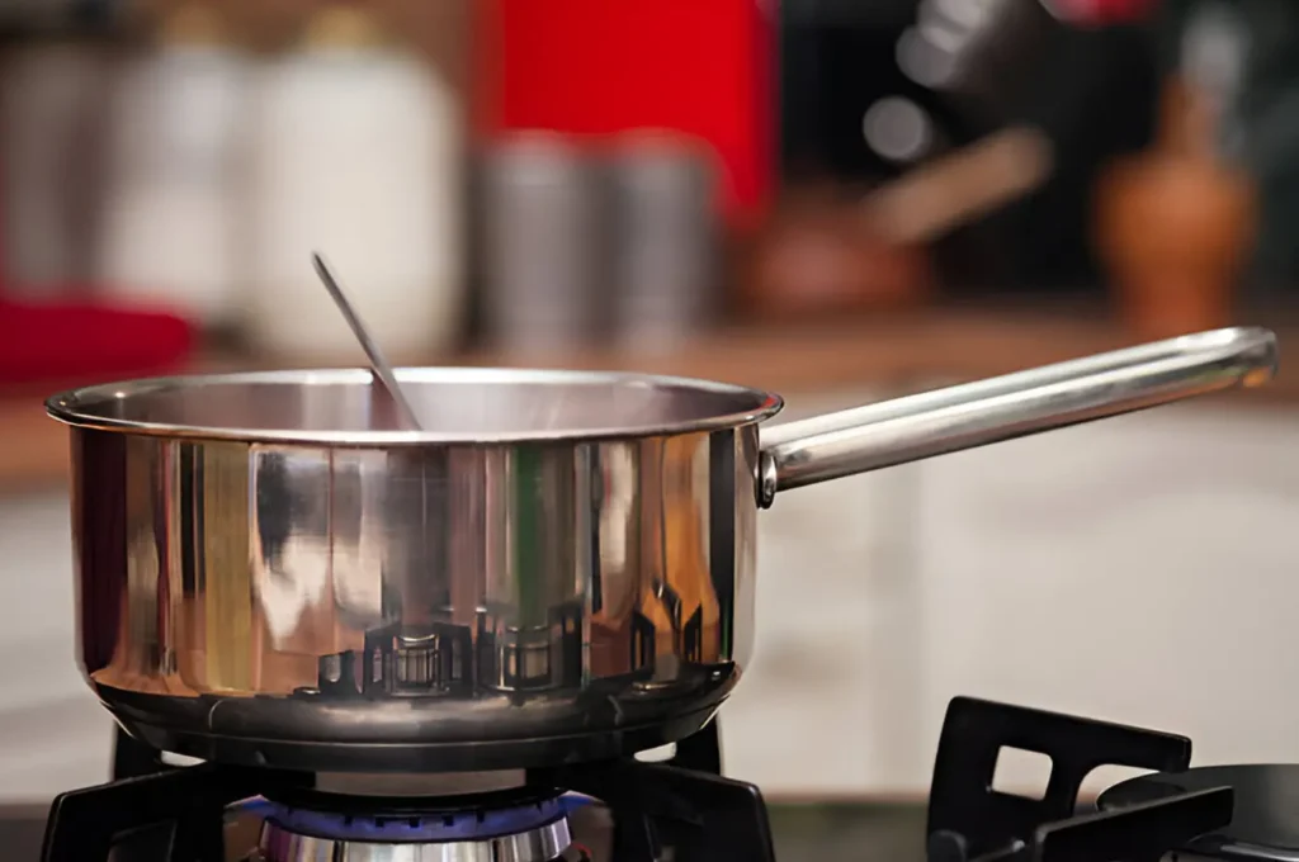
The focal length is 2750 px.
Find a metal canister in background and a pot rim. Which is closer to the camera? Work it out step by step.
Metal canister in background: pixel (541, 245), depth ≈ 158.1 cm
Pot rim: pixel (113, 392), depth ≈ 72.1 cm
Comparison: 72.1 < 158.1
Closer to the camera: pot rim
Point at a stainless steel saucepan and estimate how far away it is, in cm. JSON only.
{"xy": [483, 546], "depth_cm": 64.2}
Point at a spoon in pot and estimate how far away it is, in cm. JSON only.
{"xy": [367, 342], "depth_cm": 74.5}
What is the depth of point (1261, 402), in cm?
154.9
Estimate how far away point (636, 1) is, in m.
1.83
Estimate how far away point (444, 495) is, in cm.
63.8
